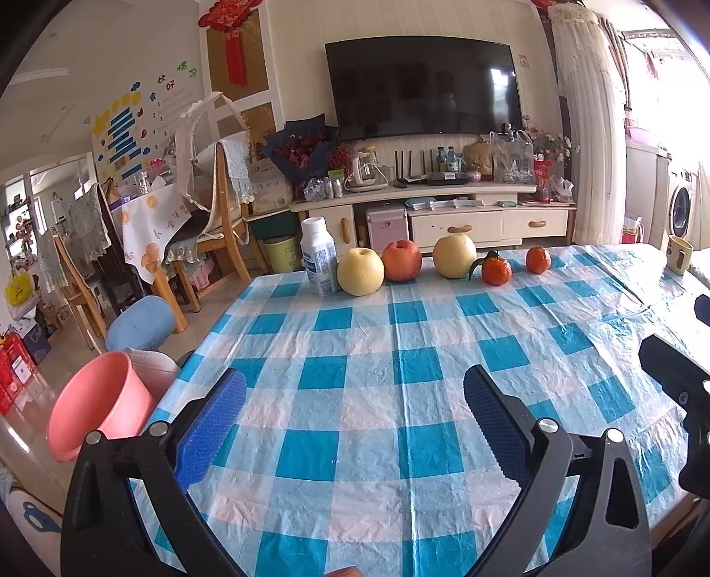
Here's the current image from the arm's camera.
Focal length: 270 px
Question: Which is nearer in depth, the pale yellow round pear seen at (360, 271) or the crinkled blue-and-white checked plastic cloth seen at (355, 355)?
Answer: the crinkled blue-and-white checked plastic cloth

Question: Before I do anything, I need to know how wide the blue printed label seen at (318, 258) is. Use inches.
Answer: about 2.1 in

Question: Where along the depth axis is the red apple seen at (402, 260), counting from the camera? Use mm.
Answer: about 461 mm

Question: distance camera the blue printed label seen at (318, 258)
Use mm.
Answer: about 443 mm

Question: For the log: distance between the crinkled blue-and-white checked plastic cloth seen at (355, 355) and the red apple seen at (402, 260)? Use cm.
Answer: about 19.9 cm

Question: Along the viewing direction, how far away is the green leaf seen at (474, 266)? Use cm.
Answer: about 44.8 cm

